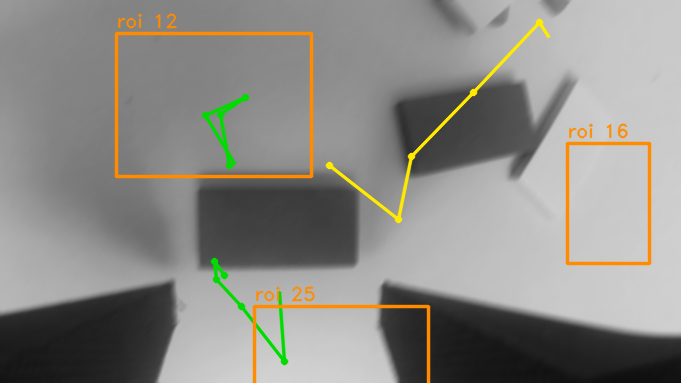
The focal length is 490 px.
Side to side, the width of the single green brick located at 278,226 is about 0.021 meters.
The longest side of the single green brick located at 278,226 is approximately 0.042 meters.
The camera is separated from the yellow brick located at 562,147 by 0.136 meters.
